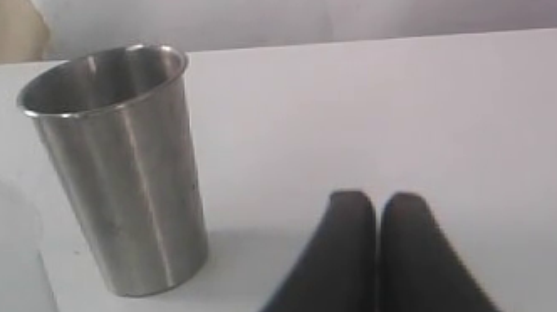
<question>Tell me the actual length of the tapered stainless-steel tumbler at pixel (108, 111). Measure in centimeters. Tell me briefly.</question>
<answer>Measured end to end, the tapered stainless-steel tumbler at pixel (108, 111) is approximately 12.8 centimetres.</answer>
